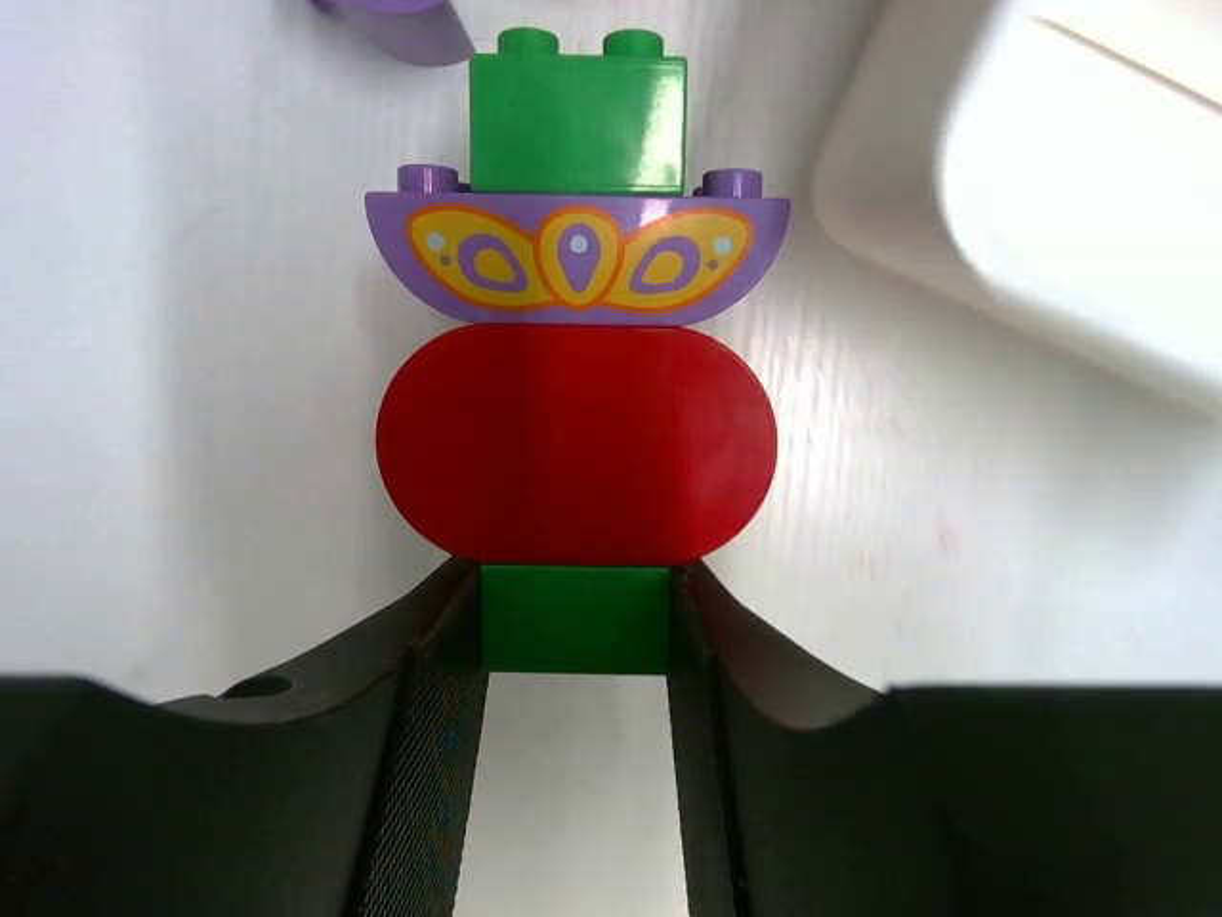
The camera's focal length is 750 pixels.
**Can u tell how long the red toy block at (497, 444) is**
6.3 cm

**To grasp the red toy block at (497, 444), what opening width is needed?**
3.7 cm

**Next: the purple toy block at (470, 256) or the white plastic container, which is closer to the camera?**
the purple toy block

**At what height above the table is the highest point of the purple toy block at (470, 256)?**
6.2 cm

